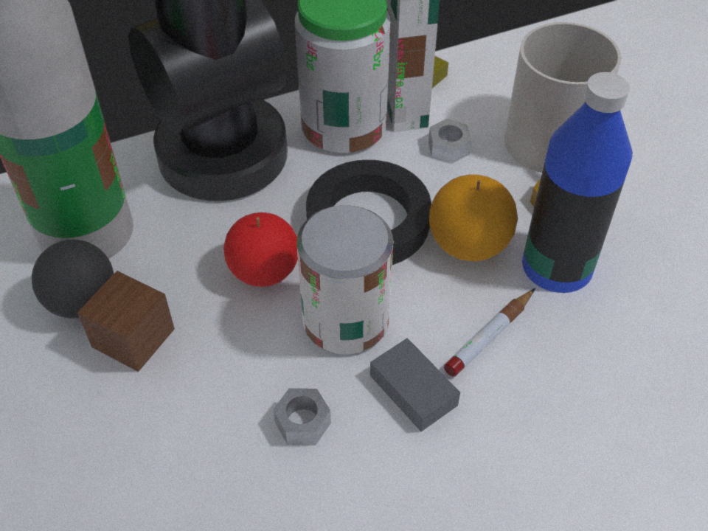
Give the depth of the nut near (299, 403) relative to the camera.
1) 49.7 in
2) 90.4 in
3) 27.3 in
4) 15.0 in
3) 27.3 in
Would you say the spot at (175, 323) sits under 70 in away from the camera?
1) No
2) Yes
2) Yes
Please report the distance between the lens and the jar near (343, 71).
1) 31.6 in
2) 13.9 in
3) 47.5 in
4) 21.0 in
1) 31.6 in
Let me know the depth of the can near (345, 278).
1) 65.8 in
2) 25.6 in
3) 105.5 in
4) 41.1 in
2) 25.6 in
